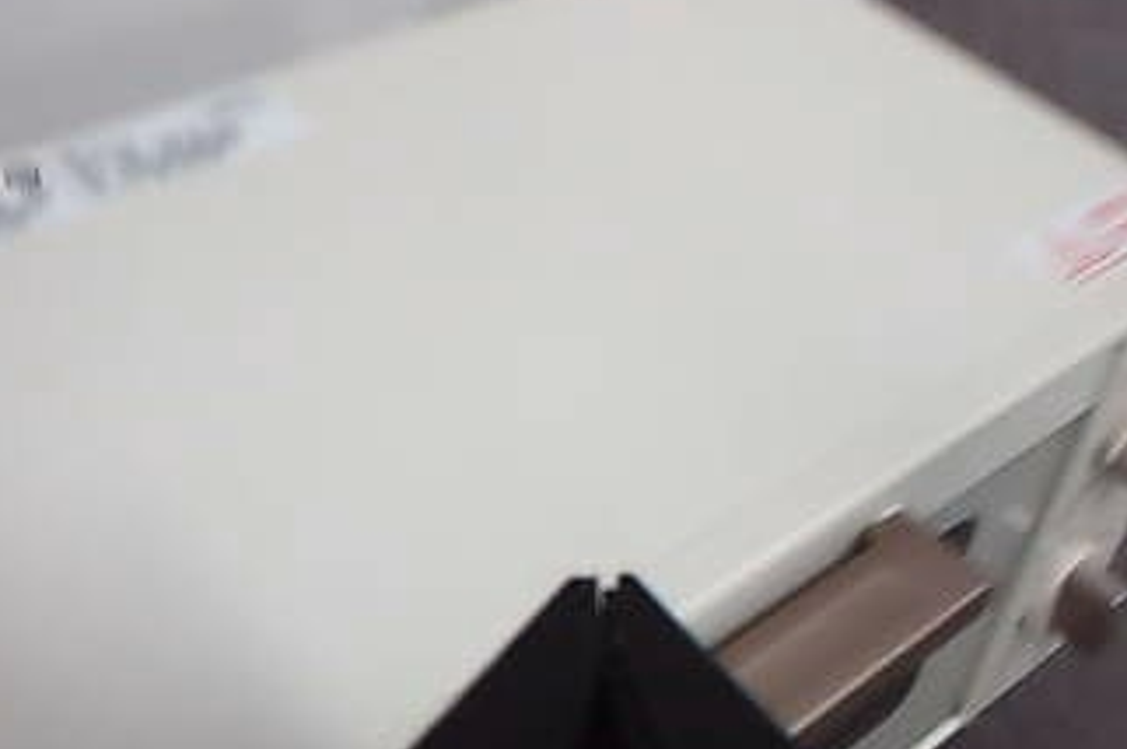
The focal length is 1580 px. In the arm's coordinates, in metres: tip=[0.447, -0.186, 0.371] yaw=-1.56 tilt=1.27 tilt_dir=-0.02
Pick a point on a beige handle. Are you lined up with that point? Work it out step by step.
Beige handle: at (852, 645)
Spot straight below the gripper: below the image
Gap right in the image ≈ 0.061 m
Gap up in the image ≈ 0.134 m
Image right, in the arm's axes = (cos(yaw), sin(yaw)) = (cos(-1.56), sin(-1.56)) = (0.011, -1.000)
Image up, in the arm's axes = (-sin(yaw), cos(yaw)) = (1.000, 0.011)
Move = gap right * image right + gap up * image up = 0.061 * (0.011, -1.000) + 0.134 * (1.000, 0.011) = (0.135, -0.060) m
New position = tip + move = (0.447, -0.186) + (0.135, -0.060) = (0.582, -0.246) m
Length of the move = sqrt(0.135^2 + (-0.060)^2) = 0.148 m
Lined up (within 0.02 m)? 0.148 >= 0.02, so no
